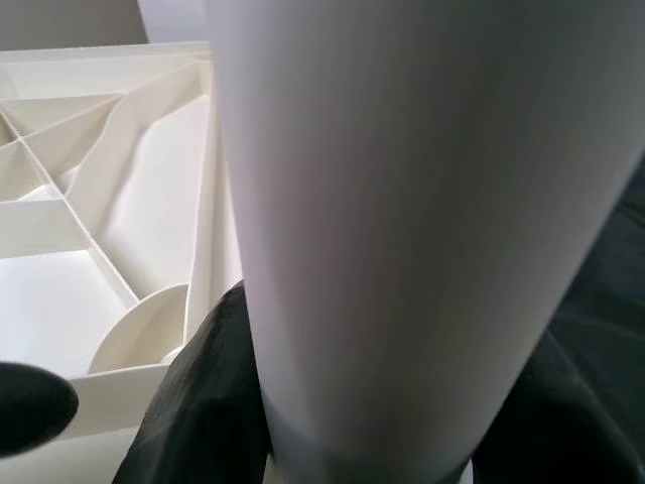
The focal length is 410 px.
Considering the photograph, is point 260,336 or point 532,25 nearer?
point 532,25

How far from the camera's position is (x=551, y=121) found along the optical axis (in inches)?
1.67

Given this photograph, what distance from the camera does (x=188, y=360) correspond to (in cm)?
6.2

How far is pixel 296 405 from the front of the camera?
57 millimetres

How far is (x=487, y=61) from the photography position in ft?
0.13

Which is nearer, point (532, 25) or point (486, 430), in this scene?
point (532, 25)

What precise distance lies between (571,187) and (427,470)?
0.145 ft

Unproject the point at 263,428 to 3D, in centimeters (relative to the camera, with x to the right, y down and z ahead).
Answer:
(-0.9, 3.0, 6.2)

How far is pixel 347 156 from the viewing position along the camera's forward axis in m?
0.05

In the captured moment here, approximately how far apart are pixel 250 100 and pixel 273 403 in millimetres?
43

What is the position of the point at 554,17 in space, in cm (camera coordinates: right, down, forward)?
(2.1, -2.0, 3.7)

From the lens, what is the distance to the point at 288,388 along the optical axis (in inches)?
2.24

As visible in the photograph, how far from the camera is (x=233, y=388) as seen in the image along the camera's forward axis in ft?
0.19

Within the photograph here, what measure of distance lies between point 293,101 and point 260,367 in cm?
3.8

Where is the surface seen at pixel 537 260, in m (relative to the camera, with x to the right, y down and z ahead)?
(0.028, 0.003, 0.052)

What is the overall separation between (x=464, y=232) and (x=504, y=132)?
0.01 meters

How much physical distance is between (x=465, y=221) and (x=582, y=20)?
22 mm

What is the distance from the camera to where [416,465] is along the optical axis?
58mm

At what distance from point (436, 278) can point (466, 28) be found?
2.9 centimetres

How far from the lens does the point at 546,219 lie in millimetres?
49

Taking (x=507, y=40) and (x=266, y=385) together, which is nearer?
(x=507, y=40)
